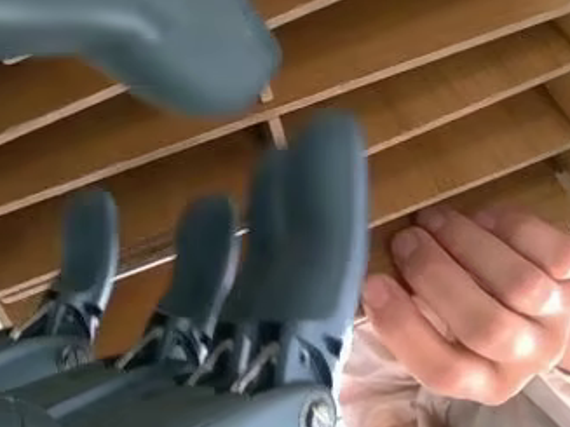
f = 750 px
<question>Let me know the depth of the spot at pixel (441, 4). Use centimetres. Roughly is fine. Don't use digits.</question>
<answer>twenty-three centimetres</answer>
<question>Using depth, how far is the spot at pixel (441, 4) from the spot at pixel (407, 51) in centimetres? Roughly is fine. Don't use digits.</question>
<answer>two centimetres</answer>
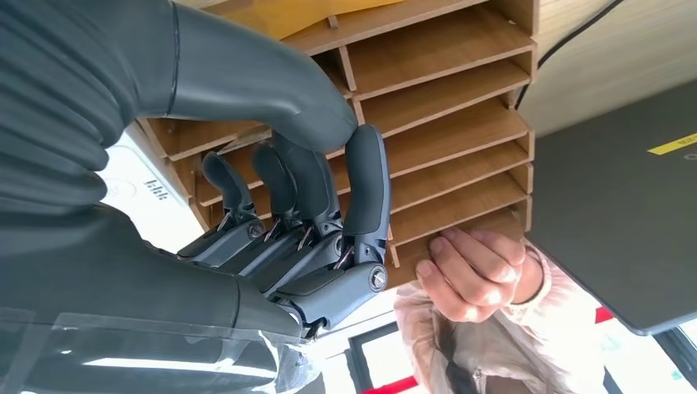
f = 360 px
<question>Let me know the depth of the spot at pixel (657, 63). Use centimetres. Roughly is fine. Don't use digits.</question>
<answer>thirty-three centimetres</answer>
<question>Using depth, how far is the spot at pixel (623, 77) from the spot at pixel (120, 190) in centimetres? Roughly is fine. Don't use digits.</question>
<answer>forty-five centimetres</answer>
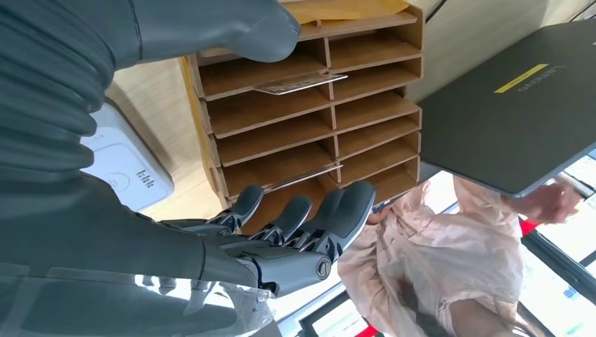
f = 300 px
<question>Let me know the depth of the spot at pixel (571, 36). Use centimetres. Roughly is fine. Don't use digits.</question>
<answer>thirty-eight centimetres</answer>
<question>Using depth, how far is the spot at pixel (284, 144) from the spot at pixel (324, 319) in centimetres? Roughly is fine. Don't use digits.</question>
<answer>three hundred thirty-two centimetres</answer>
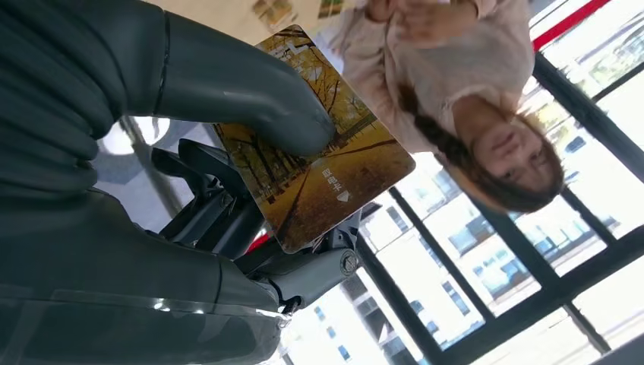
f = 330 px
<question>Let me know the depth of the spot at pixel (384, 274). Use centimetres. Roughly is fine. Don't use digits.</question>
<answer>three hundred twenty-one centimetres</answer>
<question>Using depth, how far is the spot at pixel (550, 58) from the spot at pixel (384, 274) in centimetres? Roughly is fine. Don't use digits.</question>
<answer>two hundred fifty-eight centimetres</answer>
